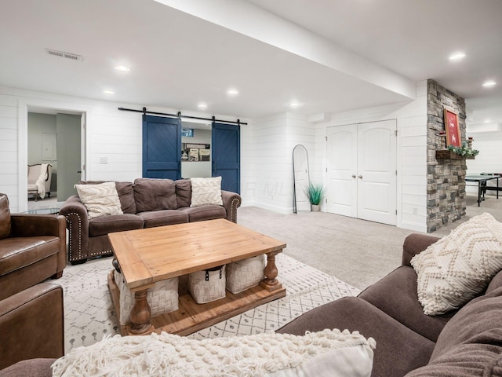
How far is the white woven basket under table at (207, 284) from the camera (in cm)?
192.4
